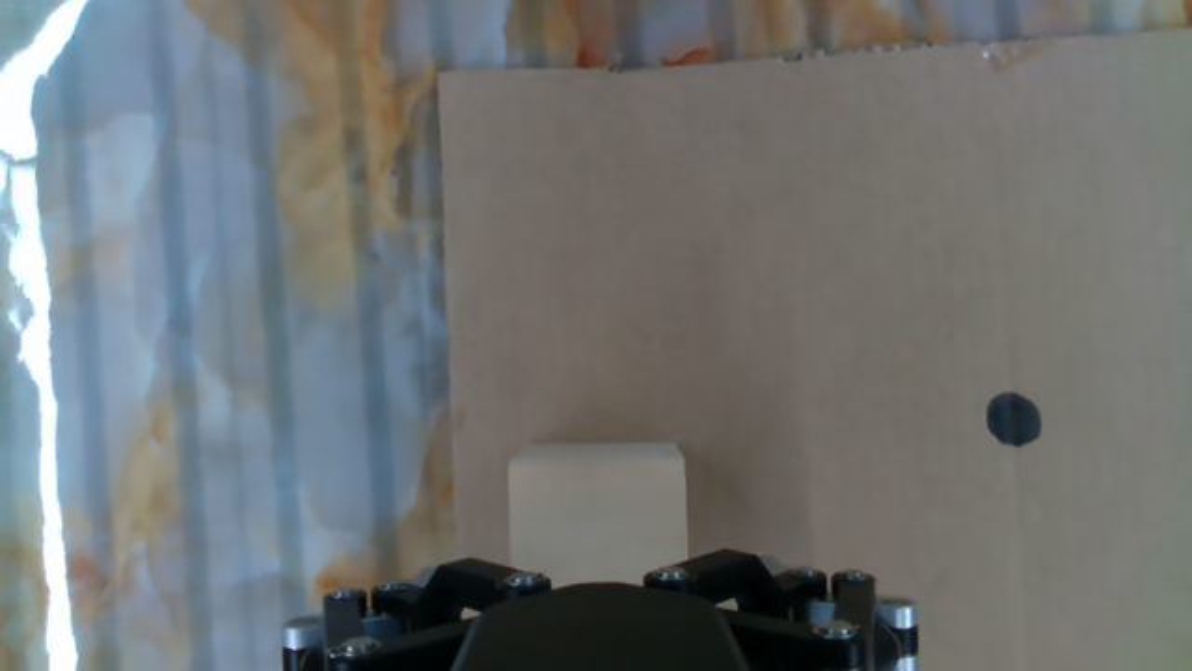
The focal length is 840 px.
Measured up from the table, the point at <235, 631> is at 0.0 in.
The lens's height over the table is 14.0 in.
